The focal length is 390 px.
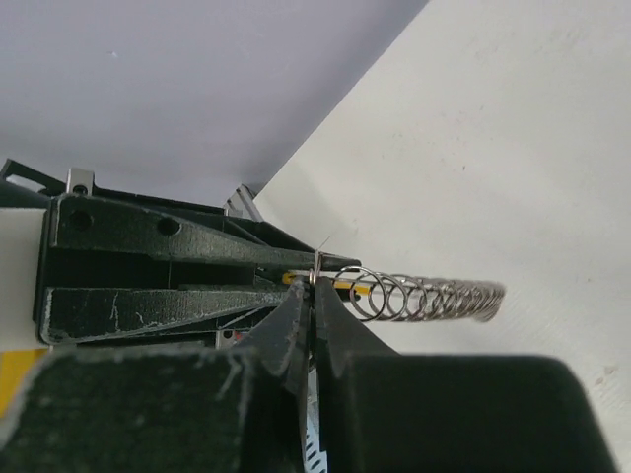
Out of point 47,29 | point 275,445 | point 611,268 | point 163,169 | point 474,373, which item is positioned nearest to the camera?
point 474,373

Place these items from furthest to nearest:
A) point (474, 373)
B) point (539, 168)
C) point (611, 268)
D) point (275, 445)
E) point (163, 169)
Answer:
point (163, 169), point (539, 168), point (611, 268), point (275, 445), point (474, 373)

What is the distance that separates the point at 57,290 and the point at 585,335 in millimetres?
406

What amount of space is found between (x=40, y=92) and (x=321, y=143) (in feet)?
1.39

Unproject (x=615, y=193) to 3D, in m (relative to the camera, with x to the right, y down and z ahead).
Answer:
(0.296, -0.045, 0.375)

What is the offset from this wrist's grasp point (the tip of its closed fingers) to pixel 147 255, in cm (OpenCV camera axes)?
(-6.8, -1.1, 0.7)

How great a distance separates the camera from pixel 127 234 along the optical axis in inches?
6.03

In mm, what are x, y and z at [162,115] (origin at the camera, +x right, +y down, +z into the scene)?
(-256, -204, 630)

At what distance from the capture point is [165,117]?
0.63 meters

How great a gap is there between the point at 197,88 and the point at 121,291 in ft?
1.84

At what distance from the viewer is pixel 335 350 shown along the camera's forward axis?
0.256 feet

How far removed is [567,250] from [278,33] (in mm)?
537

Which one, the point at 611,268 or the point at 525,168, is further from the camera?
the point at 525,168

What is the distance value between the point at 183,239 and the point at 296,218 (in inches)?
19.27

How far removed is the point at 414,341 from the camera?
44.4cm

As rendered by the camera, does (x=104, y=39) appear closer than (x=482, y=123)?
No

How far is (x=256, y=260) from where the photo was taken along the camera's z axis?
6.21 inches

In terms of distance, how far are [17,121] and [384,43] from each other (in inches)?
24.51

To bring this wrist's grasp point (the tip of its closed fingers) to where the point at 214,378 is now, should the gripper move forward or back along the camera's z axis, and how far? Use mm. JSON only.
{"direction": "back", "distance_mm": 117}

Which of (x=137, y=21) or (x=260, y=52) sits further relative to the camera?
(x=260, y=52)

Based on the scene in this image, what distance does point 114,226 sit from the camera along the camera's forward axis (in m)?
0.15

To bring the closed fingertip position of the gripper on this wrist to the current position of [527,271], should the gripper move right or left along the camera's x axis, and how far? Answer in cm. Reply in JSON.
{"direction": "right", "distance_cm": 22.2}

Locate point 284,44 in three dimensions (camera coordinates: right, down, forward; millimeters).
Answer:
(-55, -331, 649)

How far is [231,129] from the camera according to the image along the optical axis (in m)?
0.70

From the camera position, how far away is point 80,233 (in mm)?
148

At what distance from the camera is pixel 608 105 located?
410mm

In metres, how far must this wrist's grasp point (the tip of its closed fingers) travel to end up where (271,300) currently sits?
0.02
